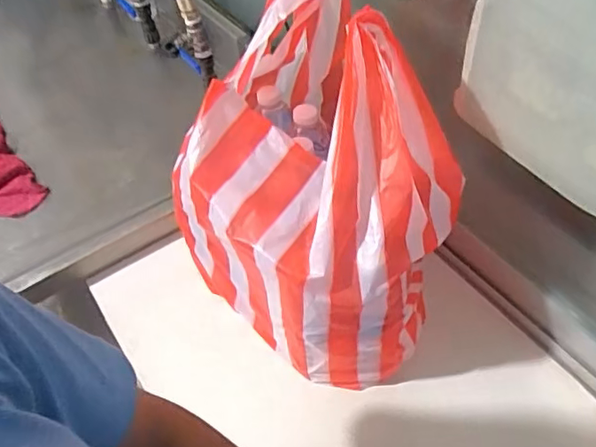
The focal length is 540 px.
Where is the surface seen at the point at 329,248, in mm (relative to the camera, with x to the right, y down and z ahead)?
(31, 23, 512)

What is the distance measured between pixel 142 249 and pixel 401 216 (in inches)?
16.88

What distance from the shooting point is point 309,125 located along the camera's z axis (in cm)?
69.8

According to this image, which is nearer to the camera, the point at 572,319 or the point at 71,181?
the point at 572,319

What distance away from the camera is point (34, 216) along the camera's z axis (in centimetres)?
85.2

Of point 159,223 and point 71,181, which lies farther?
point 71,181

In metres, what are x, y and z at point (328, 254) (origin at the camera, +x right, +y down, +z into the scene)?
(0.030, 0.029, 0.512)

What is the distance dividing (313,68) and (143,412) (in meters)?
0.459

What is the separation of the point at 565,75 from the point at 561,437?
38.5 cm

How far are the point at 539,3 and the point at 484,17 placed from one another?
66 mm

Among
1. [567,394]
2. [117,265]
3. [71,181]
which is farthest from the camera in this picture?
[71,181]

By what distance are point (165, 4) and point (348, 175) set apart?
824mm

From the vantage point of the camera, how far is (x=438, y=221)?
1.925 ft

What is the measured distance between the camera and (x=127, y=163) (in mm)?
922

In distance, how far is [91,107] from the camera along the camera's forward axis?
41.55 inches

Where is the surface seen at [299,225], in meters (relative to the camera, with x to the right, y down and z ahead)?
(0.003, 0.002, 0.551)

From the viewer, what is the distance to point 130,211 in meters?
0.841

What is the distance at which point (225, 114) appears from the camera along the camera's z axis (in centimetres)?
57.2

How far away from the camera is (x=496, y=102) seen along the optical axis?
0.570 meters

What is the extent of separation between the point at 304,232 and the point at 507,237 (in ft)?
1.476

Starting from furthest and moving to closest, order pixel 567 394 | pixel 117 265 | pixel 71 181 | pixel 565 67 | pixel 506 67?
pixel 71 181, pixel 117 265, pixel 567 394, pixel 506 67, pixel 565 67

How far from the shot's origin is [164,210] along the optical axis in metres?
0.813

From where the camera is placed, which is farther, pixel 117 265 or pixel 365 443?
pixel 117 265
